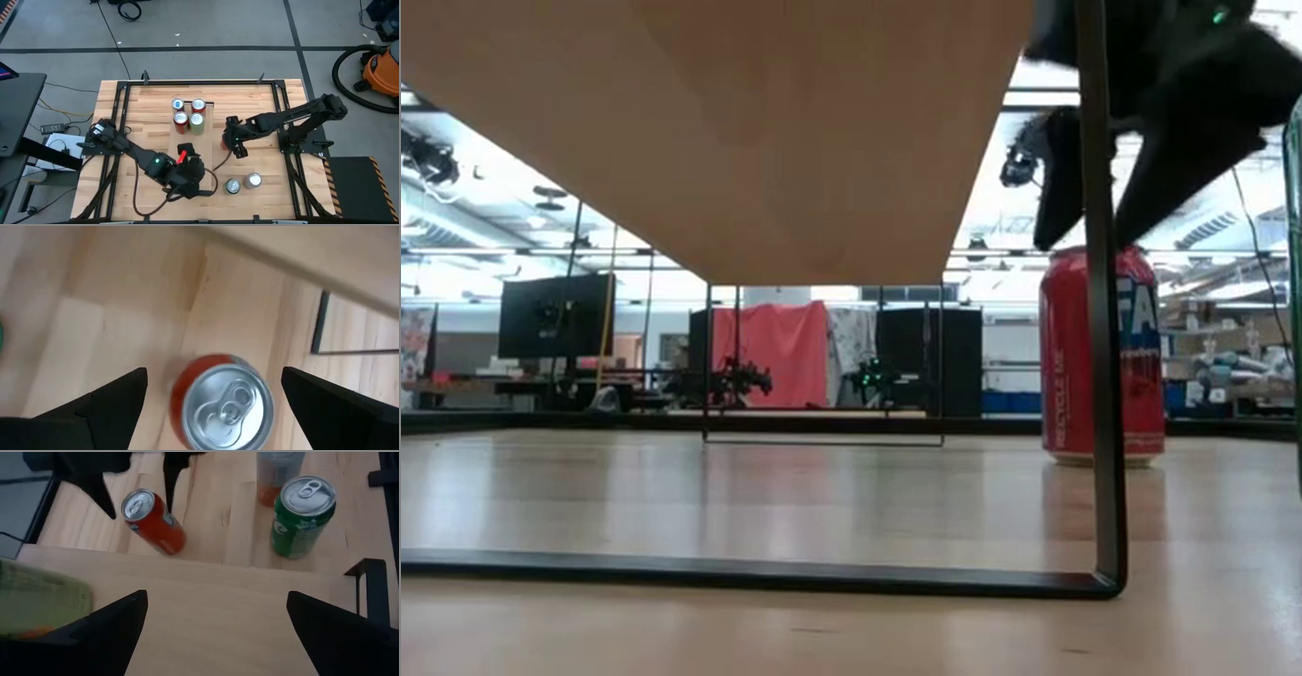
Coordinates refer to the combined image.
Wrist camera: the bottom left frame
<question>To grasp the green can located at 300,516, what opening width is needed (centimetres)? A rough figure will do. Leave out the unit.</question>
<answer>6</answer>
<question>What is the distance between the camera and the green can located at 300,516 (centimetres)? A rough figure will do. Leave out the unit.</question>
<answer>22</answer>
